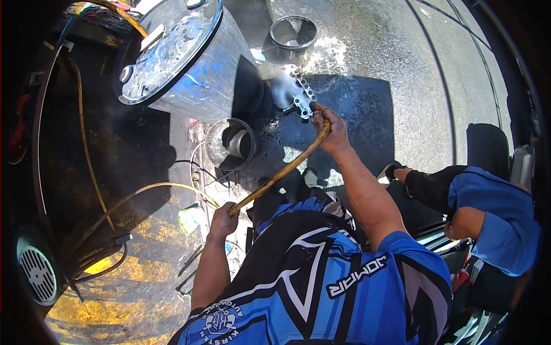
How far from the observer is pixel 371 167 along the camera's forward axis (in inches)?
49.86

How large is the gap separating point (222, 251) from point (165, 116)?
43.26 inches

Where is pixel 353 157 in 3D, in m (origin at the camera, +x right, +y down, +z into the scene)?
(0.184, -0.055, 0.386)

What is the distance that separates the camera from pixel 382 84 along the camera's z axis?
1.120 m

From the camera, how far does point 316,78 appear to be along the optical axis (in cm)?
119.6

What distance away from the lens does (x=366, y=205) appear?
0.358 metres

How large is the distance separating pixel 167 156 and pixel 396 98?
1.875m

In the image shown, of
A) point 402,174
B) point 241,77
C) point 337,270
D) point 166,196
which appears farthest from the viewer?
point 166,196

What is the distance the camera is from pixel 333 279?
191 millimetres

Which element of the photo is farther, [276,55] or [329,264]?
[276,55]

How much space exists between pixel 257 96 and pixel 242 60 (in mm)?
590

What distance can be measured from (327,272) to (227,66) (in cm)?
71.1

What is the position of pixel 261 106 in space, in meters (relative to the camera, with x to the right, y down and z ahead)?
(-0.111, -0.579, 1.292)

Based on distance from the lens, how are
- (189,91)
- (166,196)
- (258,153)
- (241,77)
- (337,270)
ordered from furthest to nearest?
(258,153) → (166,196) → (241,77) → (189,91) → (337,270)

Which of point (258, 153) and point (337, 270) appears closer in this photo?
point (337, 270)

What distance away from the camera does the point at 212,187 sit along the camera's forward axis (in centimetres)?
143.3

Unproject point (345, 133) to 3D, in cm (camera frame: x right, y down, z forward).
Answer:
(16.3, -11.1, 38.4)

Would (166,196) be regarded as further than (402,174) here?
Yes

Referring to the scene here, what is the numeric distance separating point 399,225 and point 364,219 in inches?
3.48

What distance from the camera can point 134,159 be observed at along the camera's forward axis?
0.807 m

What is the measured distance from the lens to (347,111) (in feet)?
3.942

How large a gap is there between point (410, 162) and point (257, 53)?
5.252 ft

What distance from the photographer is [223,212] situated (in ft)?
1.678
